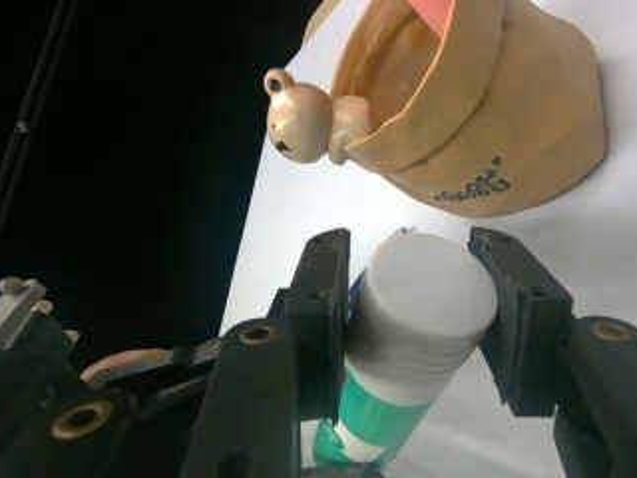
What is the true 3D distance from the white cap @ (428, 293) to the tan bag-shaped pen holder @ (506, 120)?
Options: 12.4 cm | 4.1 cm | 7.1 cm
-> 7.1 cm
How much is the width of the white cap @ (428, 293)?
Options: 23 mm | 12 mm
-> 23 mm
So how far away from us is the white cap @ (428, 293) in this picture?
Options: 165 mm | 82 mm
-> 82 mm
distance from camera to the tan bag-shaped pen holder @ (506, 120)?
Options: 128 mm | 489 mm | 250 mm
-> 128 mm
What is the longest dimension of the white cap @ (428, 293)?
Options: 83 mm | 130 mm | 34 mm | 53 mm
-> 34 mm
